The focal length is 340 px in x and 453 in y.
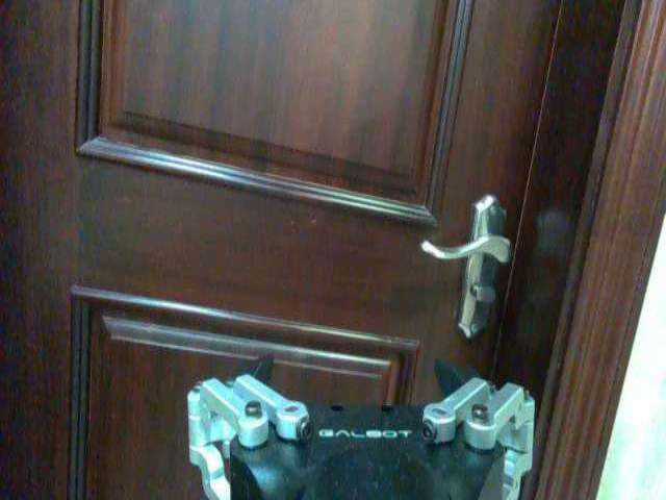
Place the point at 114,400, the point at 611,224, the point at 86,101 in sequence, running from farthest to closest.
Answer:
the point at 114,400, the point at 86,101, the point at 611,224

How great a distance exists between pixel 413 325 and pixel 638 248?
266 millimetres

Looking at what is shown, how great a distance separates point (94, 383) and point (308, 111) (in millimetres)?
402

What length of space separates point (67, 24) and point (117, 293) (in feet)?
0.812

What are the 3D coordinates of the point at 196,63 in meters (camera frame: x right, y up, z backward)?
(-0.178, 0.177, -0.424)

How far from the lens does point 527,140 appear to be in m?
0.480

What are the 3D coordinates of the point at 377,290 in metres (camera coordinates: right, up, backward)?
(0.055, -0.040, -0.489)

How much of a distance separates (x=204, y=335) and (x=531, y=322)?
17.36 inches

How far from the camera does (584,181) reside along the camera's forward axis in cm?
39.7

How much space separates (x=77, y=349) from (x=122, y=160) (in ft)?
0.662

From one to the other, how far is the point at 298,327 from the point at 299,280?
0.051 metres

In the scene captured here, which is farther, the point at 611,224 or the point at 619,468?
the point at 619,468

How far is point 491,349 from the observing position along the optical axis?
51.3 centimetres

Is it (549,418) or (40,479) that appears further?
(40,479)

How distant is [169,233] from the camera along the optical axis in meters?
0.447

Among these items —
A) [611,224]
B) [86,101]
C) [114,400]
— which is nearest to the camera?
[611,224]

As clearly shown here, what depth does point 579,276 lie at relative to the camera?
39.4 cm

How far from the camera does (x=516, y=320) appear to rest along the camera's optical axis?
1.557 ft

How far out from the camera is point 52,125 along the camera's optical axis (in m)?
0.414

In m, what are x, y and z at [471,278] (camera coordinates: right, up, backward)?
(0.187, -0.027, -0.482)

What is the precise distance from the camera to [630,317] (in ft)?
1.254

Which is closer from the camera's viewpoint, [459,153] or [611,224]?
[611,224]

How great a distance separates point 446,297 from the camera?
500 millimetres
